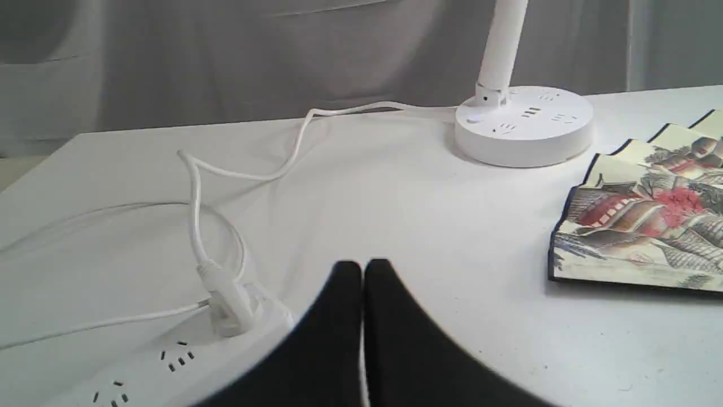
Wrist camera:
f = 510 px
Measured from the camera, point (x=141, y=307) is 0.421 m away.
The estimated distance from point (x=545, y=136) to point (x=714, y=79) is 0.986 m.
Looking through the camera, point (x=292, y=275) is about 0.422 m away.
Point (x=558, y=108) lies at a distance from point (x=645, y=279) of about 0.247 m.
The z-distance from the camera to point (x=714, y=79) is 1.214 m.
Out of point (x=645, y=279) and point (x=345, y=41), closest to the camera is point (x=645, y=279).
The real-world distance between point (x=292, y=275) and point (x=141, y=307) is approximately 0.126 m.
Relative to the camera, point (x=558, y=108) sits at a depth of 0.556 m.
